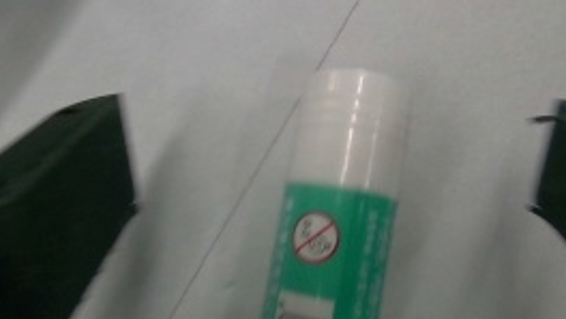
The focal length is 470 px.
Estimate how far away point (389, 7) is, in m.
0.12
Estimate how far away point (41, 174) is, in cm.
6.4
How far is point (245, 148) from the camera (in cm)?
11.4
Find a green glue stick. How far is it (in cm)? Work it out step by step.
Position in the image: (324, 290)
Opposite edges: (277, 239), (385, 258)
Size in pixels = sqrt((385 - 277)**2 + (258 - 239)**2) = 110 px
Real size ~ 2.1 cm
Depth = focal length * real size / size in pixels = 470 * 2.1 / 110 = 9.0 cm
